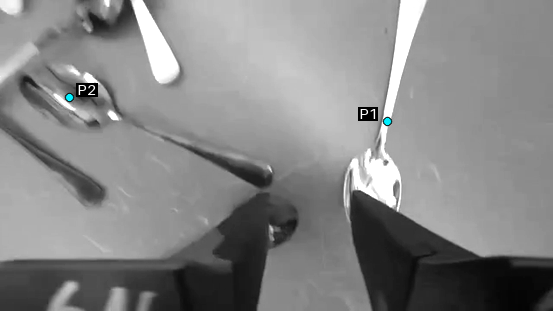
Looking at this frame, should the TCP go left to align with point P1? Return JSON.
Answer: {"result": false}
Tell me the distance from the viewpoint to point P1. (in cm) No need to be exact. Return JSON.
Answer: {"result_cm": 18}
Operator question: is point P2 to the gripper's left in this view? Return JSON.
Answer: {"result": true}
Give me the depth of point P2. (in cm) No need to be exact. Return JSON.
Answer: {"result_cm": 18}
